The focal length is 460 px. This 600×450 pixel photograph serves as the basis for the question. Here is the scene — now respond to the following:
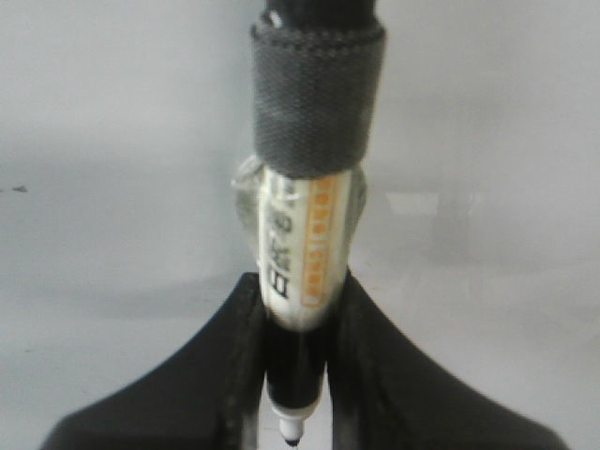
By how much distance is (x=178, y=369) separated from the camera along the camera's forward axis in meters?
0.075

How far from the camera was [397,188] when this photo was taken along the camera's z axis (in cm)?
11.3

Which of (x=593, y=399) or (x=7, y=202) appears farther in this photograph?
(x=593, y=399)

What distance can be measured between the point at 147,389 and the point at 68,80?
60 mm

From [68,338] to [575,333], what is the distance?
16.6 cm

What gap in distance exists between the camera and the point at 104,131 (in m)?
0.098

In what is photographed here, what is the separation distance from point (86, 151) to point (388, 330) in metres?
0.074

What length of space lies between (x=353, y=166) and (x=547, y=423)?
0.192m

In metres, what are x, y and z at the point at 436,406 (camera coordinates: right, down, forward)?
(0.019, 0.029, 0.066)

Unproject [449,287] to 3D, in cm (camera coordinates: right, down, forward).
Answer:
(4.5, 2.5, 13.9)

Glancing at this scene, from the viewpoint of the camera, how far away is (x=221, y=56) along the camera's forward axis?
0.089 metres

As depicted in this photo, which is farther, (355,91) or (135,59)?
(135,59)

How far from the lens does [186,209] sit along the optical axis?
0.370 ft

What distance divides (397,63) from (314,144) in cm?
3.5

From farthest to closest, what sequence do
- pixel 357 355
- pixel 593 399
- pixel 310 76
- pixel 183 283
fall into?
pixel 593 399 → pixel 183 283 → pixel 357 355 → pixel 310 76

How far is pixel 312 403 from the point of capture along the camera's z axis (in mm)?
117

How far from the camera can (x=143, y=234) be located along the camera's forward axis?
0.384 feet

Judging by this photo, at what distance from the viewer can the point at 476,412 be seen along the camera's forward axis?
0.065 metres

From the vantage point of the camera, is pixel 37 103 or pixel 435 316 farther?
pixel 435 316

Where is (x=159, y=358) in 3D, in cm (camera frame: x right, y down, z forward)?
(-4.6, 5.1, 15.2)

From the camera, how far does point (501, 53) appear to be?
3.67 inches

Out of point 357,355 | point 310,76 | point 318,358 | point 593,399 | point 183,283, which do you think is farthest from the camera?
point 593,399
